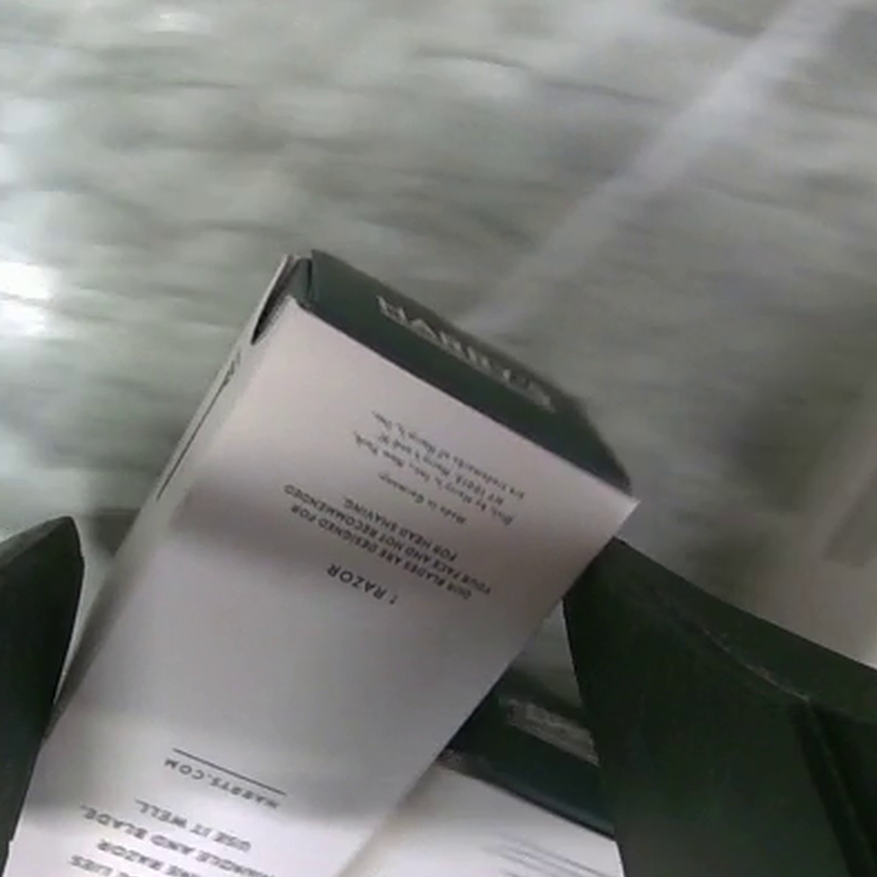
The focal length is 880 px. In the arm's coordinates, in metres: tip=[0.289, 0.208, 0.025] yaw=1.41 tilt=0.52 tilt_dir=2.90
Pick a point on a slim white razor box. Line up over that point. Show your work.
Slim white razor box: at (330, 731)
Spot straight below the gripper: (315, 544)
Error right in the picture ≈ 0.002 m
Error up in the picture ≈ -0.019 m
Picture right, in the arm's axes = (cos(yaw), sin(yaw)) = (cos(1.41), sin(1.41)) = (0.160, 0.987)
Picture up, in the arm's axes = (-sin(yaw), cos(yaw)) = (-0.987, 0.160)
Move = error right * picture right + error up * picture up = 0.002 * (0.160, 0.987) + (-0.019) * (-0.987, 0.160) = (0.019, -0.001) m
Target = tip + move = (0.289, 0.208) + (0.019, -0.001) = (0.308, 0.207) m
Distance to move = sqrt(0.019^2 + (-0.001)^2) = 0.019 m
Lined up already (within 0.02 m)? 0.019 < 0.02, so yes
